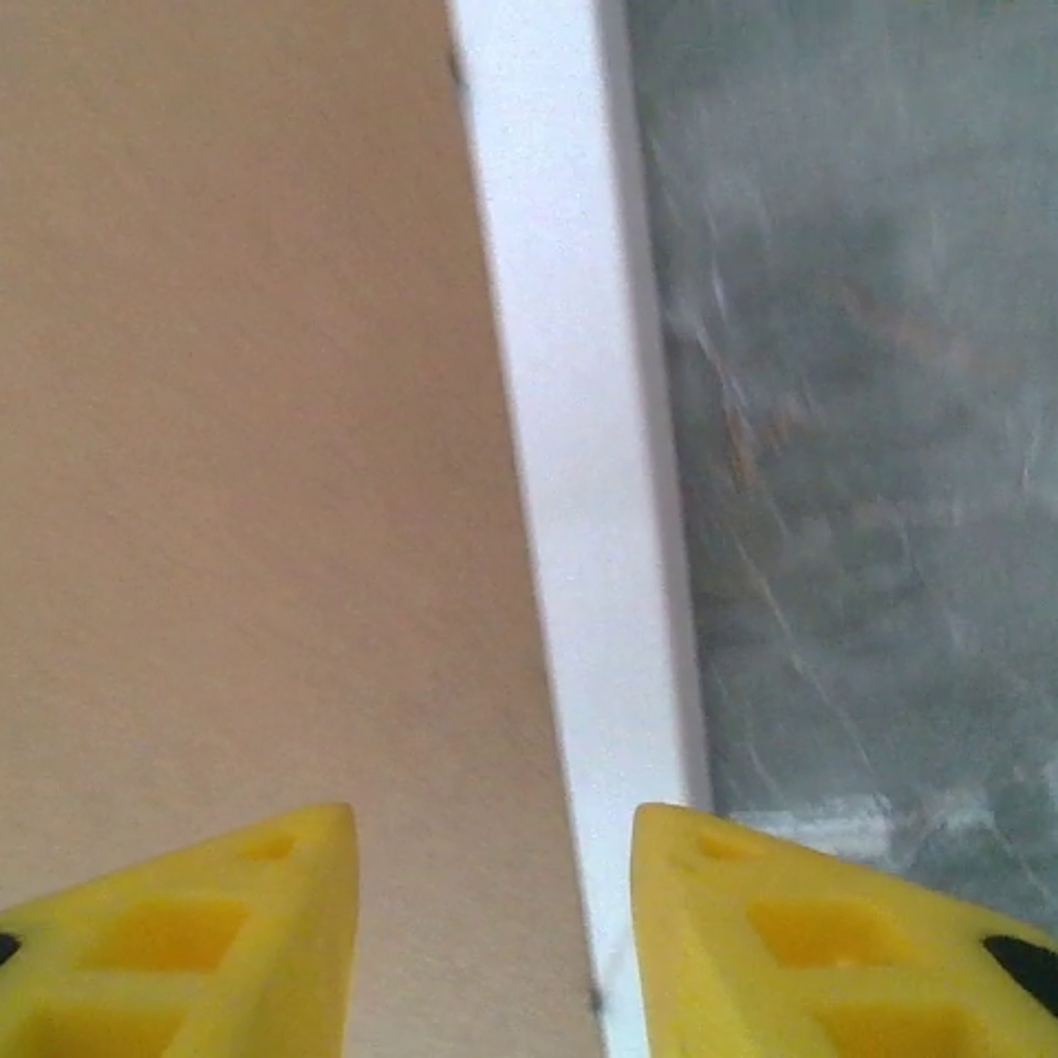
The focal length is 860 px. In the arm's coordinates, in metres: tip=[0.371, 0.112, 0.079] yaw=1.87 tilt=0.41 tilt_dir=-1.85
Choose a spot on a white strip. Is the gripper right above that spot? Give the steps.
White strip: at (545, 67)
Going straight down, the gripper lands at: (604, 668)
Gap right in the picture ≈ -0.012 m
Gap up in the picture ≈ 0.091 m
Picture right, in the arm's axes = (cos(yaw), sin(yaw)) = (cos(1.87), sin(1.87)) = (-0.295, 0.956)
Picture up, in the arm's axes = (-sin(yaw), cos(yaw)) = (-0.956, -0.295)
Move = gap right * picture right + gap up * picture up = -0.012 * (-0.295, 0.956) + 0.091 * (-0.956, -0.295) = (-0.083, -0.038) m
New position = tip + move = (0.371, 0.112) + (-0.083, -0.038) = (0.288, 0.074) m
Length of the move = sqrt((-0.083)^2 + (-0.038)^2) = 0.091 m
Lined up (within 0.02 m)? 0.091 >= 0.02, so no
